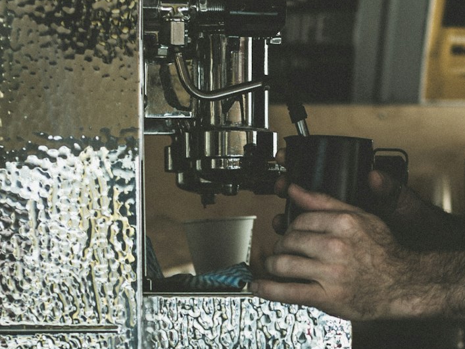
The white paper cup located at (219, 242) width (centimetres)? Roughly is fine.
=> Somewhere near 6 cm.
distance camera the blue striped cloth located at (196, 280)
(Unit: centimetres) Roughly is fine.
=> 125 cm from the camera.
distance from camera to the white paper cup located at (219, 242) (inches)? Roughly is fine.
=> Its depth is about 53 in.
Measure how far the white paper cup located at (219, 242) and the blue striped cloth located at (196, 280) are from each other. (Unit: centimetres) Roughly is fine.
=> They're about 10 cm apart.
